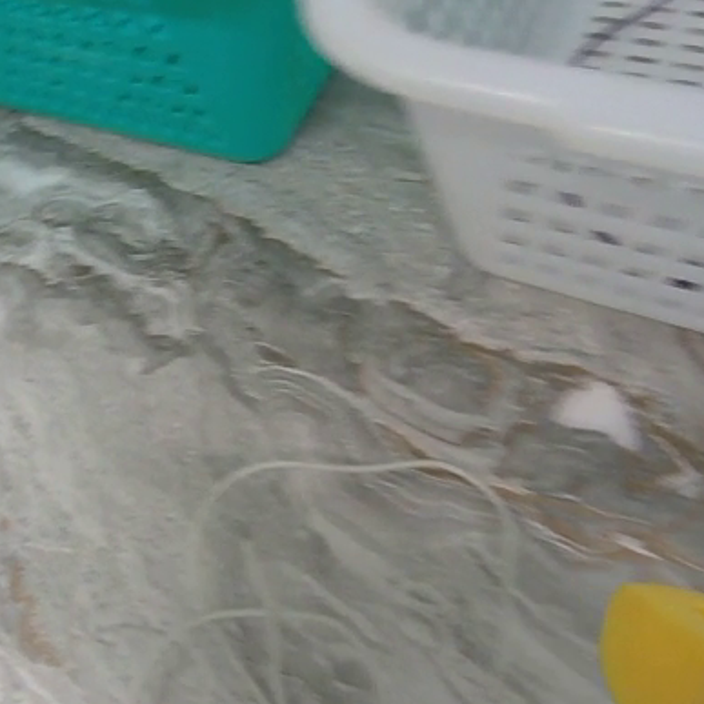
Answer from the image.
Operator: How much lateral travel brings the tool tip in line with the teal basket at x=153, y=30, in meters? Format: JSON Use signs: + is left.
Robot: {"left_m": 0.027}
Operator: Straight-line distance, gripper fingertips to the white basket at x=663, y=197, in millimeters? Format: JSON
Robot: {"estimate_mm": 120}
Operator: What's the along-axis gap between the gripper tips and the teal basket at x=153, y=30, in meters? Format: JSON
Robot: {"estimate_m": 0.151}
